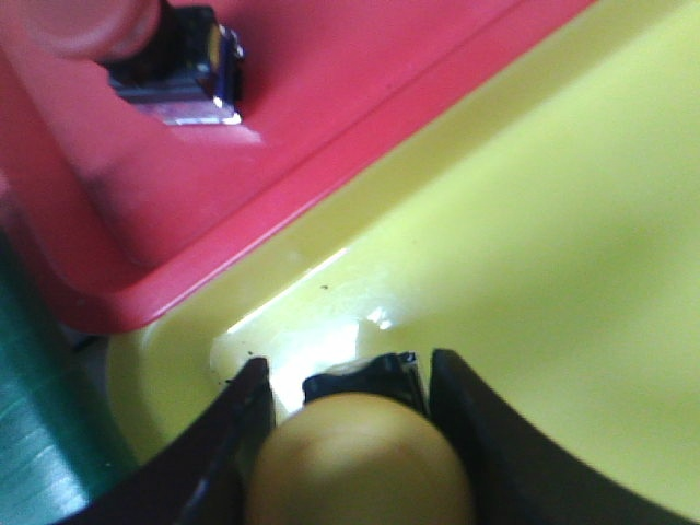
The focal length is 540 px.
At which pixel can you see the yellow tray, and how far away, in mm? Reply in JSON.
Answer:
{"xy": [547, 272], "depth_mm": 192}

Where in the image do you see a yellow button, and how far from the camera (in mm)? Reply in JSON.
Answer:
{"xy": [361, 465], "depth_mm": 83}

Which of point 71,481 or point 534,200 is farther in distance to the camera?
point 534,200

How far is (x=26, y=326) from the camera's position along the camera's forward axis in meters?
0.153

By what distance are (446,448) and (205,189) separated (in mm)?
156

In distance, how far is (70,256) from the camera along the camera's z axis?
0.195m

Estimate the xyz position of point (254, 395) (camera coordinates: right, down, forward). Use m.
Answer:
(-0.016, 0.026, 0.095)

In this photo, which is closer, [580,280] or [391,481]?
[391,481]

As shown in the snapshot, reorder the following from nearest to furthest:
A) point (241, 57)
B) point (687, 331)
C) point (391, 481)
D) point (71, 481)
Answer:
point (391, 481) → point (71, 481) → point (687, 331) → point (241, 57)

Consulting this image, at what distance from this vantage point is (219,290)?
186 mm

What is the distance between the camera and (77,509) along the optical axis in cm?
13.9

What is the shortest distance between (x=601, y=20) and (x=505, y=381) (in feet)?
0.409

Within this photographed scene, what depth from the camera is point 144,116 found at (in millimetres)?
223

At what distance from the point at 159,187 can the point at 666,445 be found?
20.6cm

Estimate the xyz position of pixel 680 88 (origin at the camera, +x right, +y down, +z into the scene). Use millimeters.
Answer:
(117, -56, 189)

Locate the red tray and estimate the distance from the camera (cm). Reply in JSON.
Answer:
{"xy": [328, 121], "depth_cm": 20.8}

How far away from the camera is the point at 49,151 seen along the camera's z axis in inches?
8.69

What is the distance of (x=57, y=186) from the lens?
0.212 m

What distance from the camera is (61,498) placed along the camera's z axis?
140 mm

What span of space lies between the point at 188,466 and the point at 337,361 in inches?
5.09
